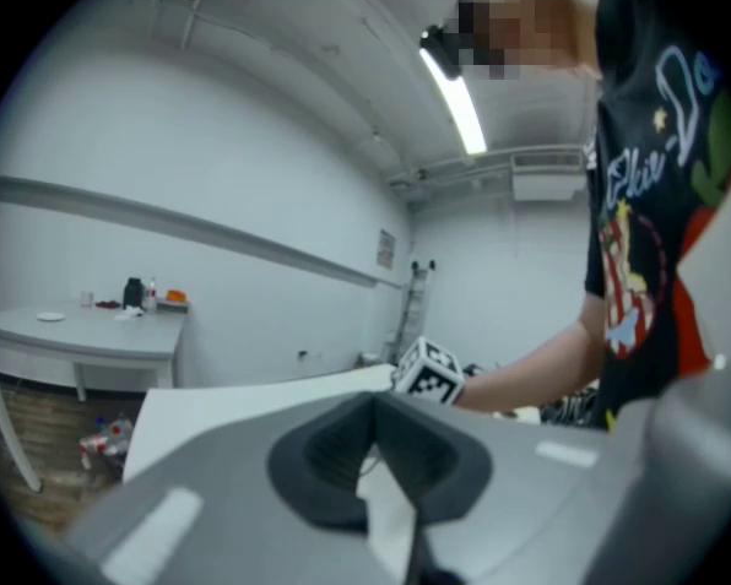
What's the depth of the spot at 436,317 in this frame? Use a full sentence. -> The estimated depth of the spot at 436,317 from the camera is 2.9m.
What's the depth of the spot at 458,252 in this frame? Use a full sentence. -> The estimated depth of the spot at 458,252 from the camera is 2.8m.
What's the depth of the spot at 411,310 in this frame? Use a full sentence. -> The estimated depth of the spot at 411,310 from the camera is 3.2m.
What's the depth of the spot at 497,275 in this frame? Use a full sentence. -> The estimated depth of the spot at 497,275 from the camera is 2.4m.
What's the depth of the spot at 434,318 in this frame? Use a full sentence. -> The estimated depth of the spot at 434,318 from the camera is 2.9m.
